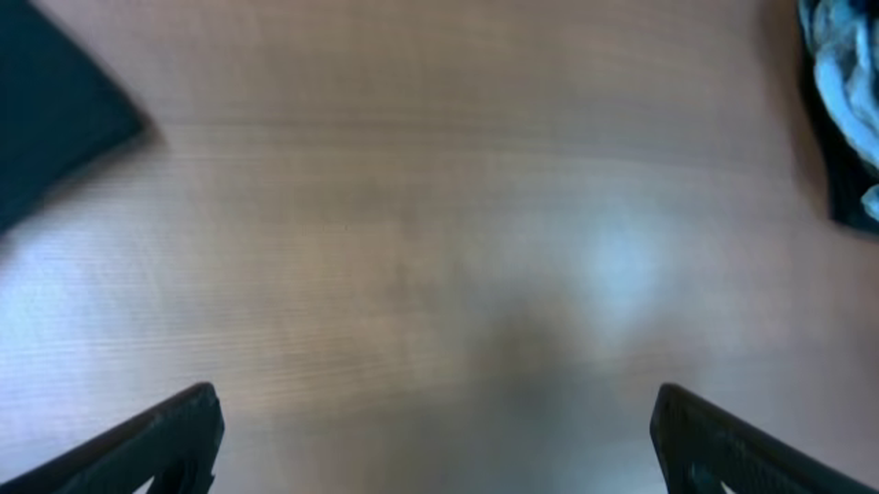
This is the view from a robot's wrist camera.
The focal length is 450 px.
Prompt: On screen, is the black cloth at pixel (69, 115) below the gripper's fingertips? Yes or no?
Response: No.

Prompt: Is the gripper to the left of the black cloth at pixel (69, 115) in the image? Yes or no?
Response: No.

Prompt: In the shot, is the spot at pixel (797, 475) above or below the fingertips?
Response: Below.

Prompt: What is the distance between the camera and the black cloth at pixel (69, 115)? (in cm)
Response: 19.0 cm.

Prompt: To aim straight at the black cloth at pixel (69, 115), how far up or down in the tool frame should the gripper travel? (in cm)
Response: 4.0 cm up.

